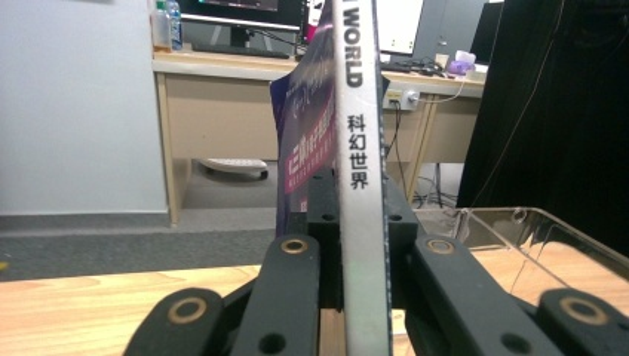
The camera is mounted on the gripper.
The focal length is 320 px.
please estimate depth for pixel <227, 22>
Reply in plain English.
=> 1.56 m from the camera.
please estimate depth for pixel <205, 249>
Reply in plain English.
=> 1.34 m from the camera.
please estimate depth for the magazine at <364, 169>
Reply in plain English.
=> 0.06 m from the camera.
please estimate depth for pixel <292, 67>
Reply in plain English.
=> 1.37 m from the camera.
